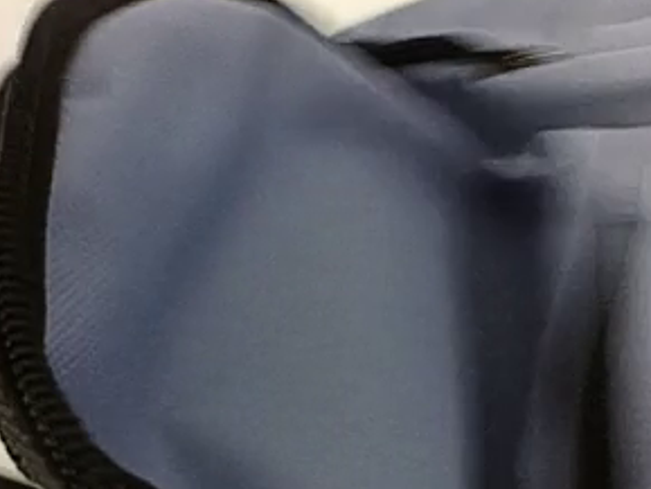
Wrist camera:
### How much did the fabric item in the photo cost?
The photo doesn't show its price, so I can't tell.

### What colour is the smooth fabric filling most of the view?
Greyish blue

### Given 4 centimeters, is the spot at 70,445 nearer the camera than that? Return a boolean.
False

### Give me the range from the camera to the spot at 622,46. I need it in centimetres.
25

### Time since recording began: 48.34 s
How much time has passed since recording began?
48.34 s

### In three-dimensional space, how far apart are the spot at 622,46 and the spot at 70,445 (centimetres)?
23

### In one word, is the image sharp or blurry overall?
Blurry

